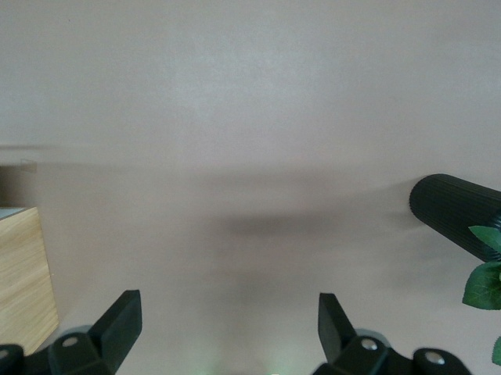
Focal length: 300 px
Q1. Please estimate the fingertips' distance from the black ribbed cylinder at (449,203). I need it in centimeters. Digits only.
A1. 41.5

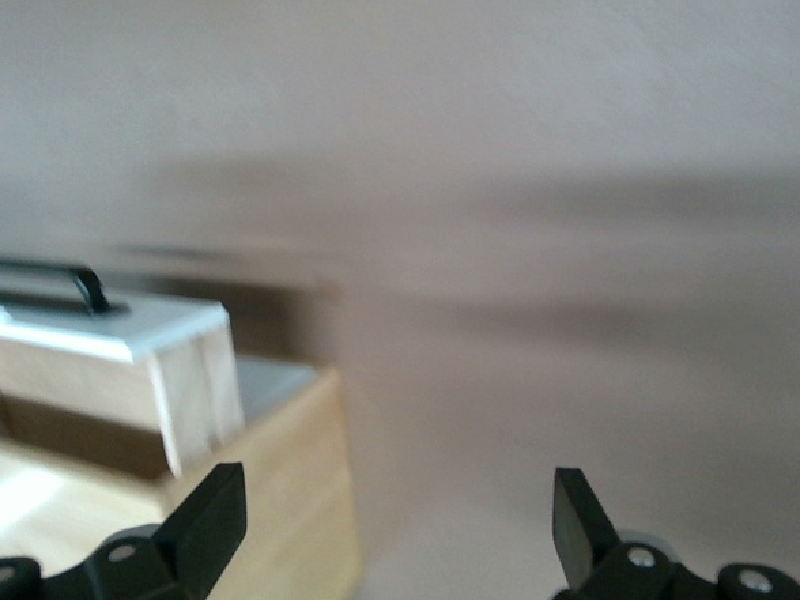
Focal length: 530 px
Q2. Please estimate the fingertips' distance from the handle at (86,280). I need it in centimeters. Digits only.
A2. 32.2

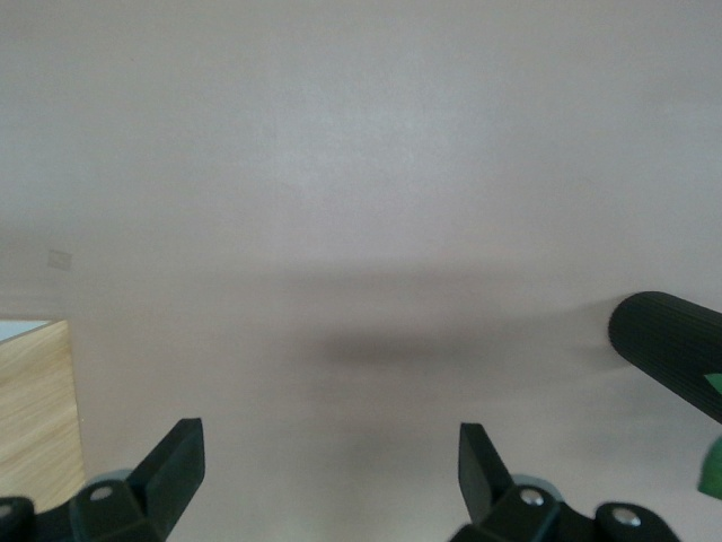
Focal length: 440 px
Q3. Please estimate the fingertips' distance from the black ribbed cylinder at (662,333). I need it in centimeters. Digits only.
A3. 43.0

